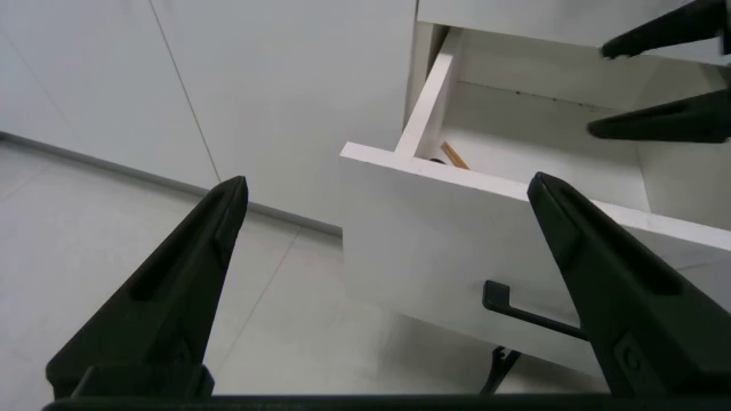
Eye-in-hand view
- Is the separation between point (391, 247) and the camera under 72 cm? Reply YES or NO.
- YES.
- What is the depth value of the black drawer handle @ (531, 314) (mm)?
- 317 mm.
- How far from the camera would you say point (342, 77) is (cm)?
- 51.8 cm.
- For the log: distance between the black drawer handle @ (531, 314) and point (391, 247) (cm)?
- 13.3 cm.
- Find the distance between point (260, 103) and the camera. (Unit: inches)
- 23.5 in.
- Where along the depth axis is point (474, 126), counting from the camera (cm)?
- 58.6 cm.
